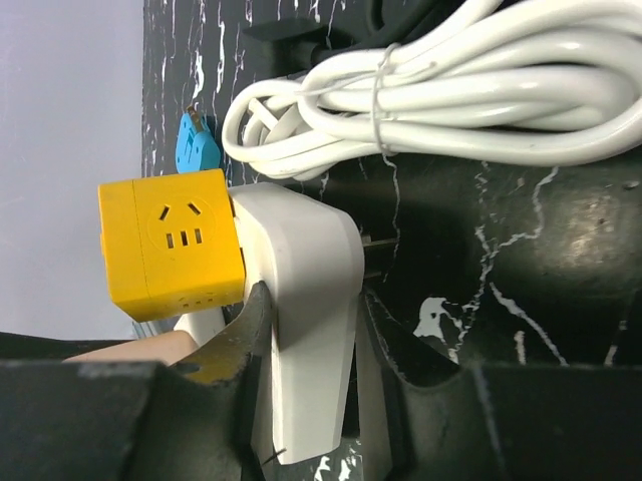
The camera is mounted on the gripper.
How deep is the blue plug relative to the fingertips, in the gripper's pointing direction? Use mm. approx. 183 millimeters
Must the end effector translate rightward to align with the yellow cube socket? nope
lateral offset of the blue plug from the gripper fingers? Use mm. 101 millimeters left
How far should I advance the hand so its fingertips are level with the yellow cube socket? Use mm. approx. 38 millimeters
